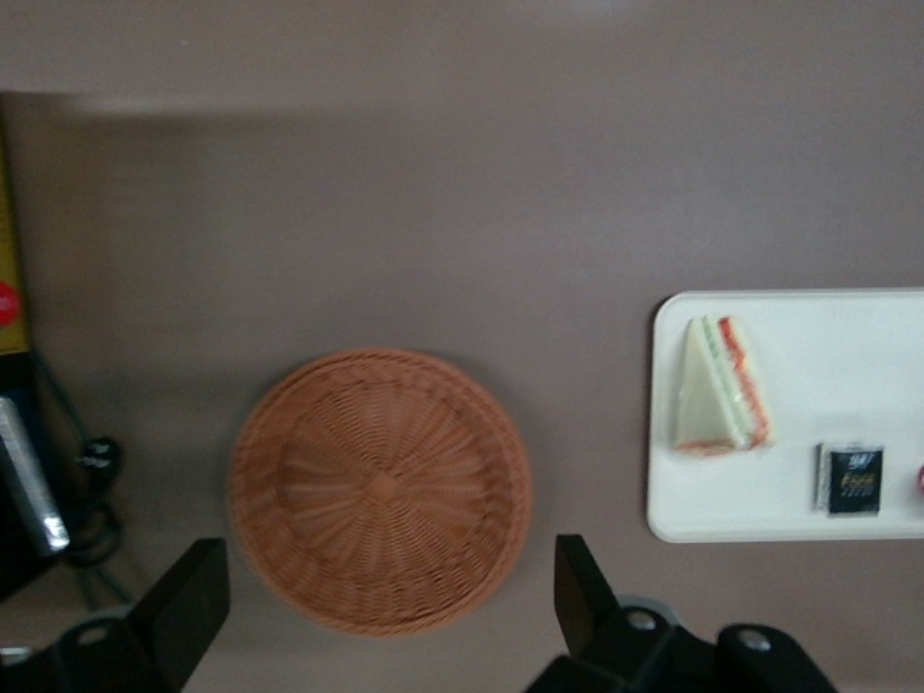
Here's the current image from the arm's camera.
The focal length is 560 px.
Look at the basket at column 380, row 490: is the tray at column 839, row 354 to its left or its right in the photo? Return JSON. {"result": "right"}
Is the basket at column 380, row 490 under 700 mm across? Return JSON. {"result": true}
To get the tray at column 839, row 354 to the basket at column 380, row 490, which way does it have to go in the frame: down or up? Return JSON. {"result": "down"}
